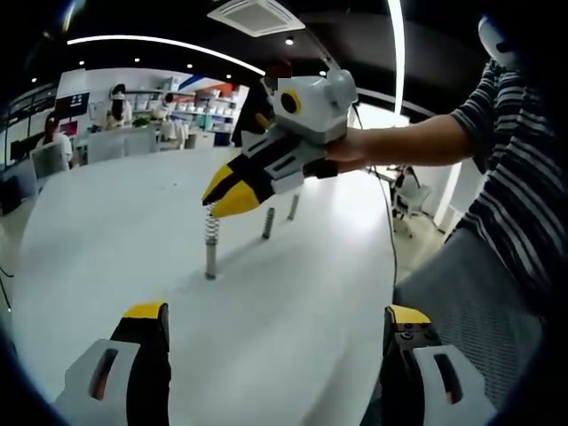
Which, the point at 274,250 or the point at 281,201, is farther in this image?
the point at 281,201

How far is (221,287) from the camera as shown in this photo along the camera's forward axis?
8.54 inches

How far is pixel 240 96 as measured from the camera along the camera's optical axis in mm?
4916

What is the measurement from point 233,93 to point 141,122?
354.9 centimetres

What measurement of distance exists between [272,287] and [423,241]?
12.021 ft

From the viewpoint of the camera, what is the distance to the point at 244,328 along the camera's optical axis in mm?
174

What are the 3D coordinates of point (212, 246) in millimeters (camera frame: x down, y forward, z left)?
(29, 206, 79)

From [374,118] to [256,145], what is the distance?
214.54 inches

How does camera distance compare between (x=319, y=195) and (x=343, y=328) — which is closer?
(x=343, y=328)

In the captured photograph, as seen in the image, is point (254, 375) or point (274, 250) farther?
point (274, 250)

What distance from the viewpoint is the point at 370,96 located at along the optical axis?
12.959 ft

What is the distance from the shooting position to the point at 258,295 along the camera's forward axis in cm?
22.2

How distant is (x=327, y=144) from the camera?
0.602 ft

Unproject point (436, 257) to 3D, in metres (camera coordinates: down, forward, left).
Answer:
(0.061, 0.229, -0.257)

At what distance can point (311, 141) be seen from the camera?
7.38 inches

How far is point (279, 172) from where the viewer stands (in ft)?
0.590

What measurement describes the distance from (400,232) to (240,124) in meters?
3.034
